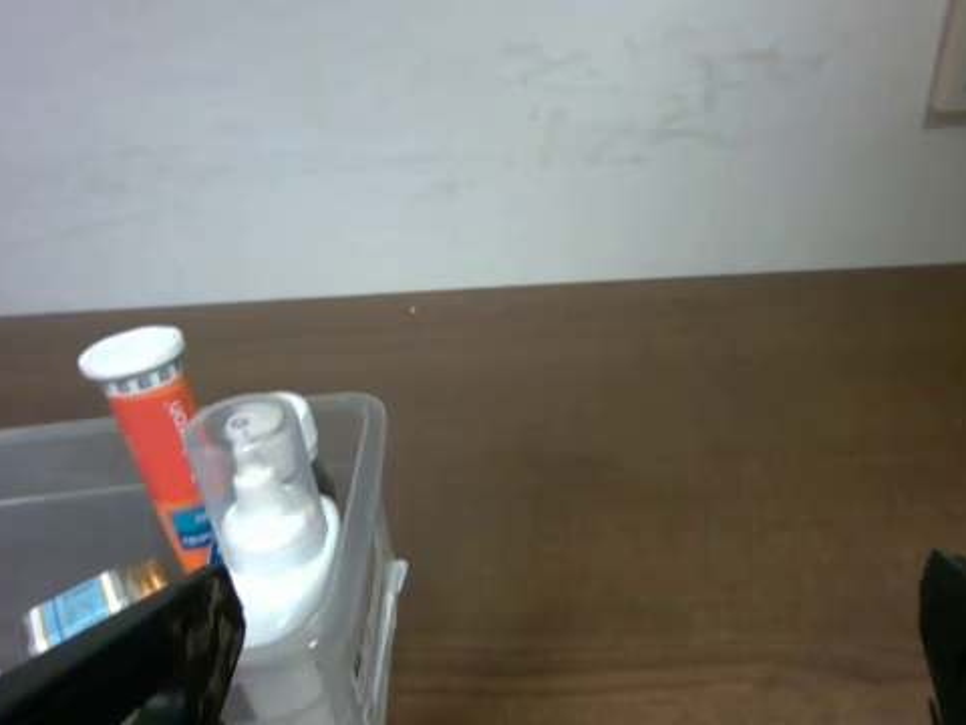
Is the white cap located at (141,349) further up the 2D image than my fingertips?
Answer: yes
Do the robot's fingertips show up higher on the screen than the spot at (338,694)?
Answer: yes
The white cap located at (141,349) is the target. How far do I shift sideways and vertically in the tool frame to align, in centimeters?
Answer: left 15.3 cm; down 2.5 cm
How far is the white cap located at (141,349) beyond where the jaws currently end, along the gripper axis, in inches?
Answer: 5.8 in
